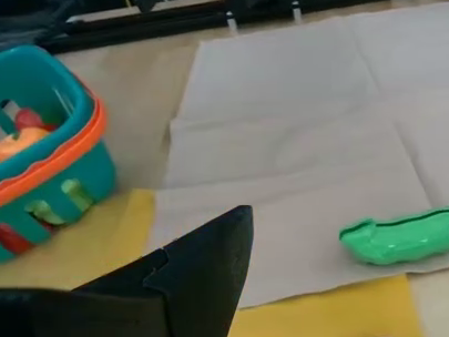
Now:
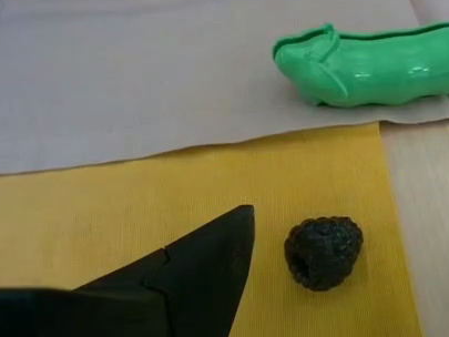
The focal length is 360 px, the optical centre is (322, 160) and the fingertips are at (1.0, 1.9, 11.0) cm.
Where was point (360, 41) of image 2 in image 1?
[389, 226]
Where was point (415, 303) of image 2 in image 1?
out of view
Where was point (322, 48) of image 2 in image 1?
[366, 233]
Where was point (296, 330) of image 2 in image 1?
out of view
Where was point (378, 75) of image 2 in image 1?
[402, 245]
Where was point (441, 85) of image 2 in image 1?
[443, 246]
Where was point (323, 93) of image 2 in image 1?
[369, 259]
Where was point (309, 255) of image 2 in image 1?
out of view
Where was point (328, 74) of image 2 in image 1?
[372, 249]
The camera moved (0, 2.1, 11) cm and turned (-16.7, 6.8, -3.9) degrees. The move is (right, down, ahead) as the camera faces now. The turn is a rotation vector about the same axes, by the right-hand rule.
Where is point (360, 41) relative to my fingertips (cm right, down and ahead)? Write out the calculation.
Match in image 1: (389, 226)
Lens distortion: small
With the camera's turn undone = (389, 226) rotated by (16.7, -6.8, 3.9) degrees = (344, 123)
Shift in y = 123 - 41 = 82 px
Pixels from centre = 123 - 160 = -37 px
Depth = (focal length * move down - pixels from centre * move ahead) / shift = (360 * 2.1 - (-37) * 11) / 82 = (756 - (-407)) / 82 = 1163 / 82 = 14.2 cm
Right of the camera = (x - centre x) * depth / focal length = (360 - 322) * 14.2 / 360 = 1.5 cm
Down from the camera = (y - centre y) * depth / focal length = (41 - 160) * 14.2 / 360 = -4.7 cm
From the fingertips = (right, down, depth) - fingertips = (1.5, -4.7, 14.2) - (1.0, 1.9, 11.0) = (0.5, -6.6, 3.2) cm
Would closing now pinch that exact spot? no
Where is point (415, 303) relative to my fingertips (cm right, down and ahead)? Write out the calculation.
Match in image 1: out of view, so can't triangulate
Depth by eye ≈ 12.0 cm
Right of the camera = (x - centre x) * depth / focal length = (415 - 322) * 12.0 / 360 = 3.1 cm
Down from the camera = (y - centre y) * depth / focal length = (303 - 160) * 12.0 / 360 = 4.8 cm
From the fingertips = (right, down, depth) - fingertips = (3.1, 4.8, 12.0) - (1.0, 1.9, 11.0) = (2.1, 2.9, 1.0) cm
Would closing now pinch that exact spot? no
